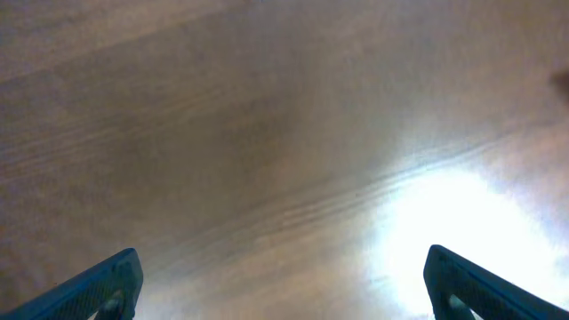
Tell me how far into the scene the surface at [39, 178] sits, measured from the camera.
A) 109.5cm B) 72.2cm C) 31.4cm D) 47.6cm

C) 31.4cm

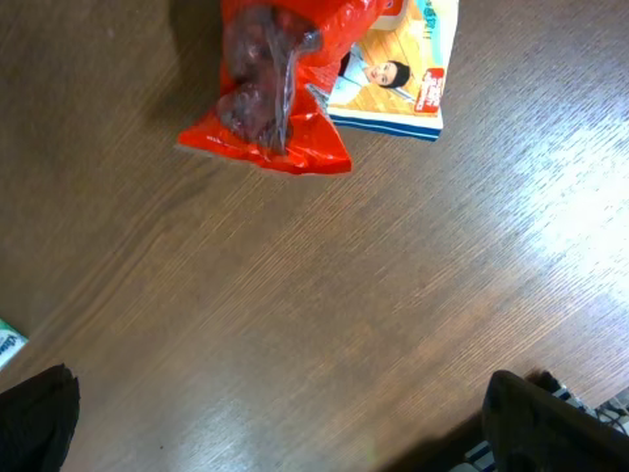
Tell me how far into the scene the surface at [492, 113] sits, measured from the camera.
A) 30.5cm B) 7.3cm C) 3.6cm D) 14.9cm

A) 30.5cm

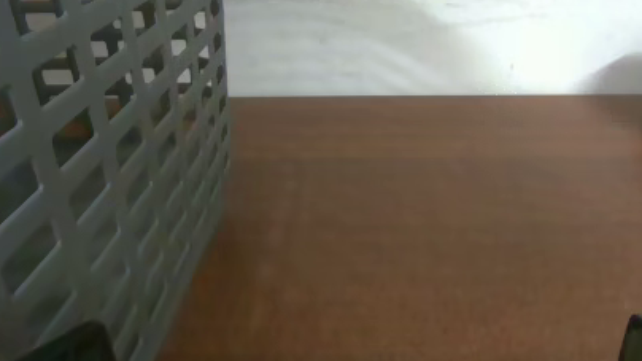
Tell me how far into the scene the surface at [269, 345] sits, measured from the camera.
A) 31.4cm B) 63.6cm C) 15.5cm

A) 31.4cm

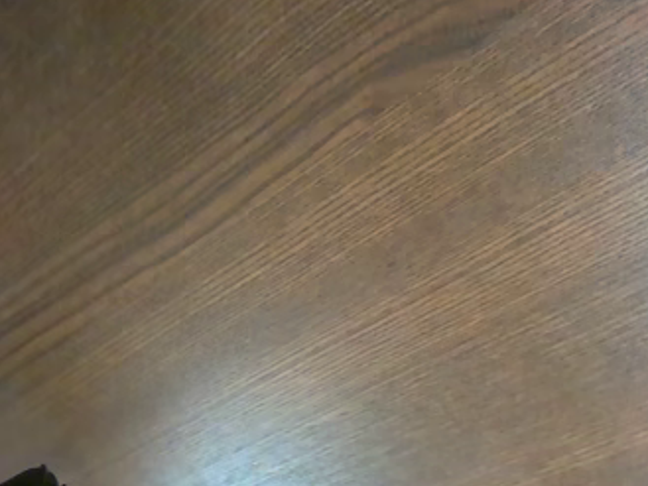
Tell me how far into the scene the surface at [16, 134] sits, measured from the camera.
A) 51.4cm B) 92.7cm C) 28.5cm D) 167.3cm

C) 28.5cm

